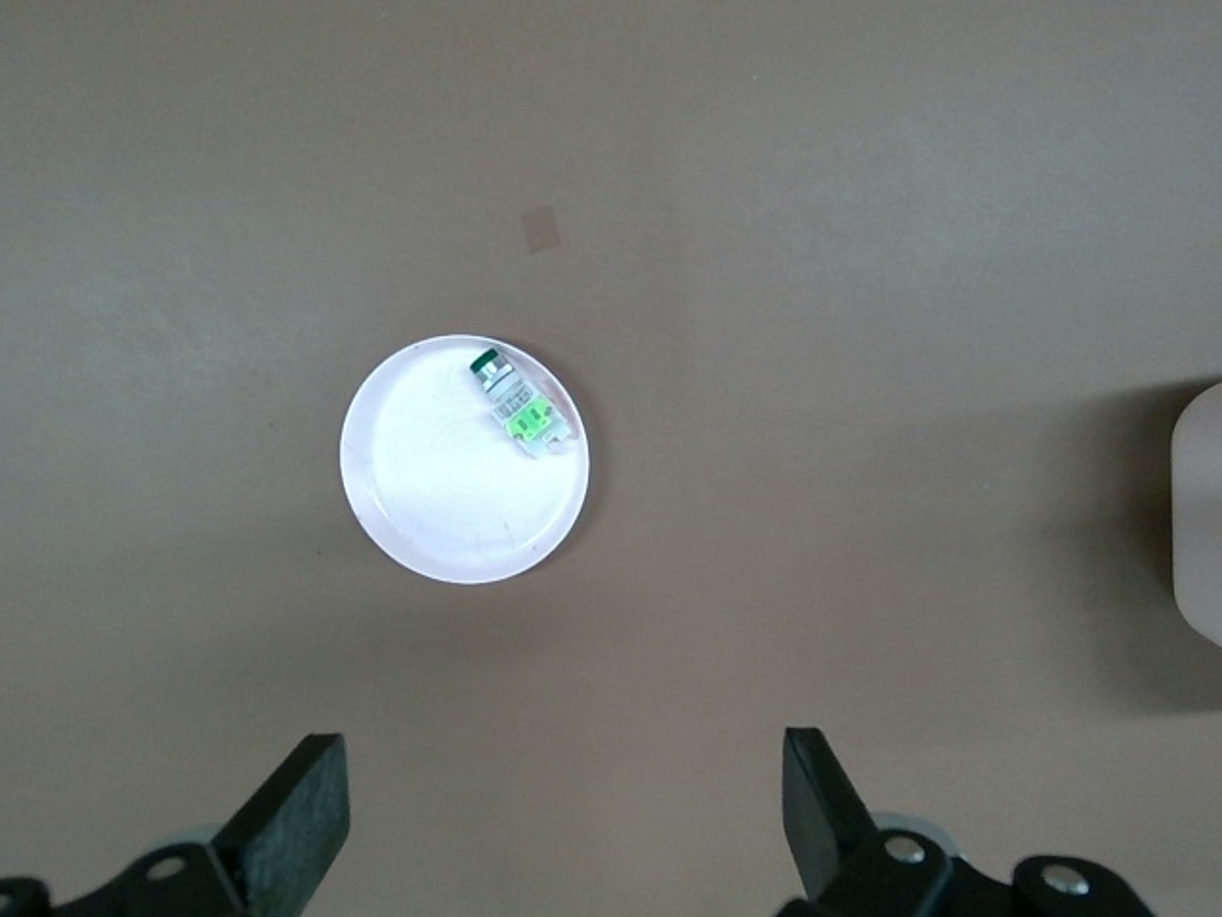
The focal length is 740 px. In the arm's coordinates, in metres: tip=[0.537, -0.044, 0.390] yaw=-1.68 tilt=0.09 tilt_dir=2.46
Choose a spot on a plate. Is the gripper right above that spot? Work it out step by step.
Plate: at (447, 495)
Where the gripper would land: (628, 463)
Gap right in the picture ≈ -0.137 m
Gap up in the picture ≈ -0.022 m
Picture right, in the arm's axes = (cos(yaw), sin(yaw)) = (cos(-1.68), sin(-1.68)) = (-0.109, -0.994)
Picture up, in the arm's axes = (-sin(yaw), cos(yaw)) = (0.994, -0.109)
Move = gap right × picture right + gap up × picture up = -0.137 × (-0.109, -0.994) + (-0.022) × (0.994, -0.109) = (-0.007, 0.139) m
Goal = tip + move = (0.537, -0.044) + (-0.007, 0.139) = (0.530, 0.095) m
Length of the move = √((-0.007)² + 0.139²) = 0.139 m
Lined up (within 0.02 m)? 0.139 ≥ 0.02, so no
